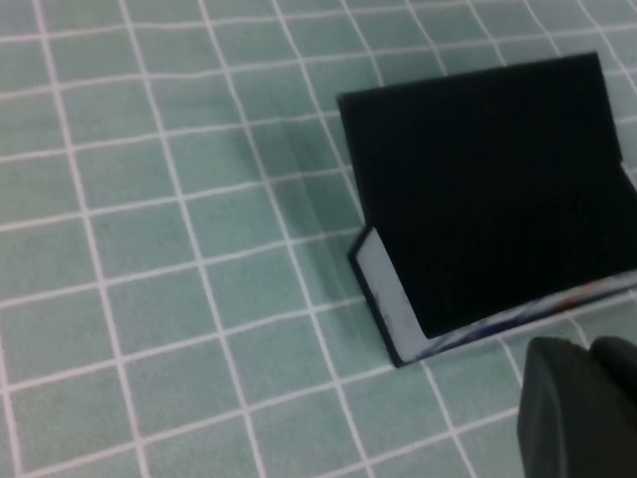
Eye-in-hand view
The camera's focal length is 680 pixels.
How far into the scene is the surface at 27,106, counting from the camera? Depth: 364 mm.
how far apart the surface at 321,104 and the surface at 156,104 They're about 97 mm apart.
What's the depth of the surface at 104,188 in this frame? It's about 350 mm away.
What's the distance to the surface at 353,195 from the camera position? Estimated at 384 mm.
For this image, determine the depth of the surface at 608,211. Roughly 376 mm from the viewpoint.
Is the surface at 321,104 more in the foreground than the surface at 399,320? no
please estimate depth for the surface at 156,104 Its depth is about 383 mm.
